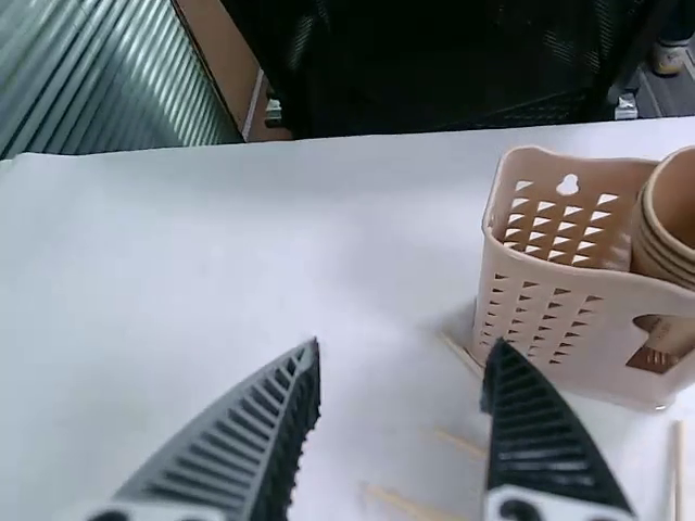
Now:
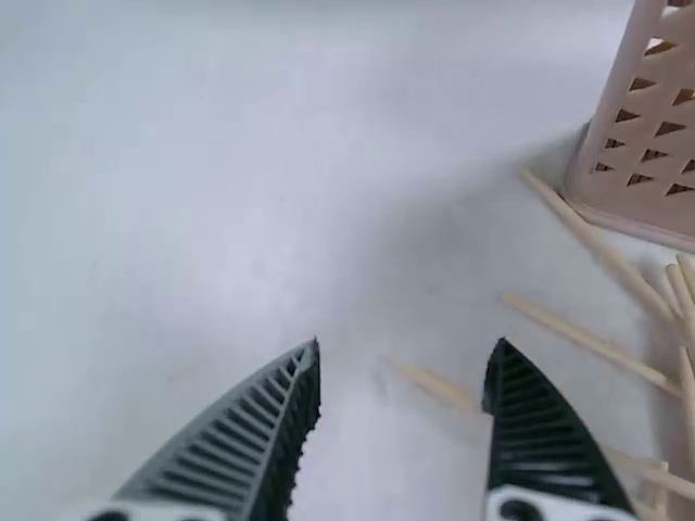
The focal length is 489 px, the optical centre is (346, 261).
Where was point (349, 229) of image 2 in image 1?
[333, 385]
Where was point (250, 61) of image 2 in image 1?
[247, 255]
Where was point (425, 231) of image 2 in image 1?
[383, 383]
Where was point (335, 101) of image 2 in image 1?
[311, 285]
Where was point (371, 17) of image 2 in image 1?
[329, 215]
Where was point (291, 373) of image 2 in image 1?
on the gripper
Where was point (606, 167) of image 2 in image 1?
[486, 338]
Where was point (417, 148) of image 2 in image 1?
[371, 319]
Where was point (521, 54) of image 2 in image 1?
[432, 242]
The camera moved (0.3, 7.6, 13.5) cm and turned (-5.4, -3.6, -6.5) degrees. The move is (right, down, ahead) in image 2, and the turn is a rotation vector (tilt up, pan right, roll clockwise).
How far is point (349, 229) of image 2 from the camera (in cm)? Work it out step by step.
Match in image 1: (333, 385)
Lens distortion: small
With the camera's turn undone = (333, 385) rotated by (5.4, 3.6, 6.5) degrees = (353, 337)
Disparity in y = 337 − 229 = 108 px
Pixels from centre = 337 − 261 = 76 px
Depth = (focal length × move down − pixels from centre × move ahead) ÷ disparity = (489 × 7.6 − 76 × 13.5) ÷ 108 = (3716.4 − 1026) ÷ 108 = 2690.4 ÷ 108 = 24.9 cm
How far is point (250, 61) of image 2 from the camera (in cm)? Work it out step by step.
Match in image 1: (247, 255)
Lens distortion: small
With the camera's turn undone = (247, 255) rotated by (5.4, 3.6, 6.5) degrees = (282, 200)
Disparity in y = 200 − 61 = 139 px
Pixels from centre = 200 − 261 = -61 px
Depth = (focal length × move down − pixels from centre × move ahead) ÷ disparity = (489 × 7.6 − (-61) × 13.5) ÷ 139 = (3716.4 − (-823.5)) ÷ 139 = 4539.9 ÷ 139 = 32.7 cm
